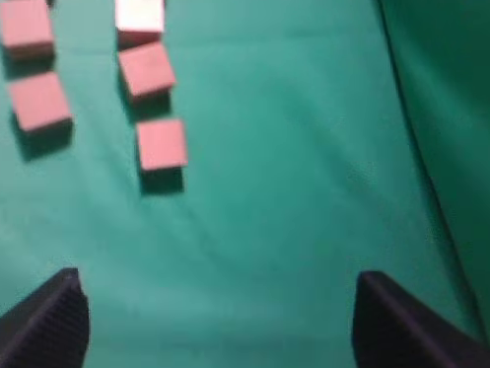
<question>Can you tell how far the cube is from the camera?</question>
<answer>That's 30.1 cm.</answer>
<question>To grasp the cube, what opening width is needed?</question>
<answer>Best guess: 3.3 cm.</answer>
